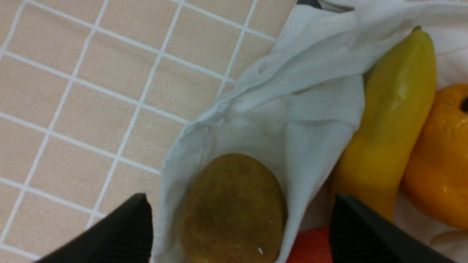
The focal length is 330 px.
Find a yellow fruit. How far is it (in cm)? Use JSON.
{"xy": [391, 124], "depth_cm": 16.0}
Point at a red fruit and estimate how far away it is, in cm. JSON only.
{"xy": [311, 246], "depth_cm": 15.5}
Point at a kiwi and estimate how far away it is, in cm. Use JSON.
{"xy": [234, 210], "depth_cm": 13.8}
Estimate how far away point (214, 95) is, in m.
0.23
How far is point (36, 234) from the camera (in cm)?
21.2
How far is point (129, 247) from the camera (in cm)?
9.6
